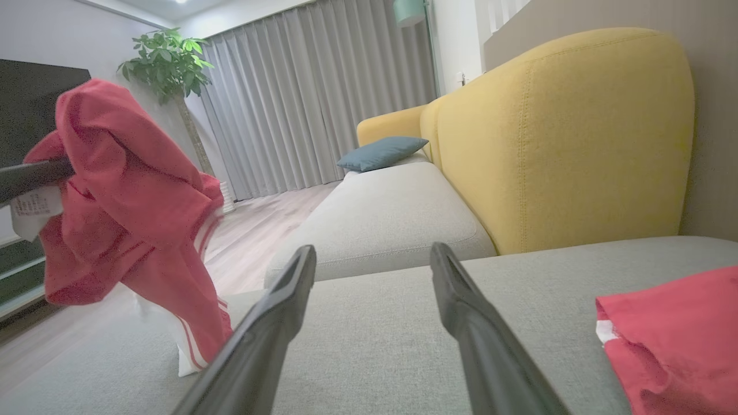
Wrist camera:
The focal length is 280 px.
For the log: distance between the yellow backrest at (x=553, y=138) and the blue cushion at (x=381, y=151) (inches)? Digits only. 52.2
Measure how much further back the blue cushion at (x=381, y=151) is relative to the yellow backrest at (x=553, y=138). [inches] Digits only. 49.7
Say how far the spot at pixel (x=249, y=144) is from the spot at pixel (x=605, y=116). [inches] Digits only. 160.0
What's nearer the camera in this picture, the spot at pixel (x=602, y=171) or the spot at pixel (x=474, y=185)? spot at pixel (x=602, y=171)
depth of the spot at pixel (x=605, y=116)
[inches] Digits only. 17.2
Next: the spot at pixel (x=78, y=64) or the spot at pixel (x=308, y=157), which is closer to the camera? spot at pixel (x=78, y=64)
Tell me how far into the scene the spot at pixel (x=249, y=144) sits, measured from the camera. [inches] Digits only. 151.0
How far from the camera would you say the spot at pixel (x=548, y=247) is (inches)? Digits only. 20.8
